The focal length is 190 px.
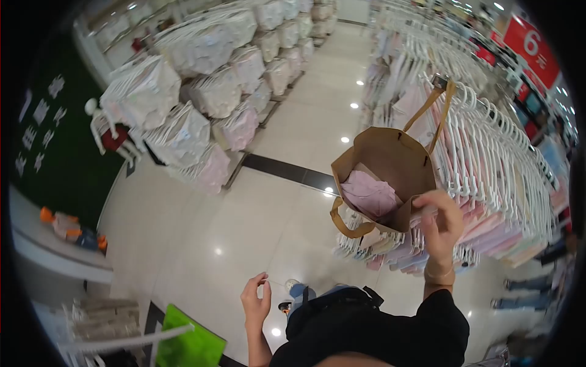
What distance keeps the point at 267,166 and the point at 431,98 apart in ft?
4.805

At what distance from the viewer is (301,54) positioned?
1.603 metres

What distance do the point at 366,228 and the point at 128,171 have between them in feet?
8.454

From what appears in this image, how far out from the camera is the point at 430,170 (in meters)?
0.254

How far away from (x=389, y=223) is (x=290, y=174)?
3.867 feet

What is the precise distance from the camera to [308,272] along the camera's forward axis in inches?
49.28

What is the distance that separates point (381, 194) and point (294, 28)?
5.624 feet

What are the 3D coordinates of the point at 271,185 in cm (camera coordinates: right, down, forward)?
(-19.4, -3.6, 148.9)

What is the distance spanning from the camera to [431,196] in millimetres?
175

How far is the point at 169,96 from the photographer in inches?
24.25

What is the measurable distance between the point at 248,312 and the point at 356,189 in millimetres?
388

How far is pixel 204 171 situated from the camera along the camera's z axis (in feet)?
3.699

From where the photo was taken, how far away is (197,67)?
2.266 ft

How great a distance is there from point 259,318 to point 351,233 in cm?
26.0

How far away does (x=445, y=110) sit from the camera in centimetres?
19.3

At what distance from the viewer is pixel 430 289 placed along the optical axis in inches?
10.94

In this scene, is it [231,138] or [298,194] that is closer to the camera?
[231,138]

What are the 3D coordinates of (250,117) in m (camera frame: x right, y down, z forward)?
(-0.332, -0.526, 1.268)

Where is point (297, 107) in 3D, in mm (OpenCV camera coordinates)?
(15, -871, 1850)
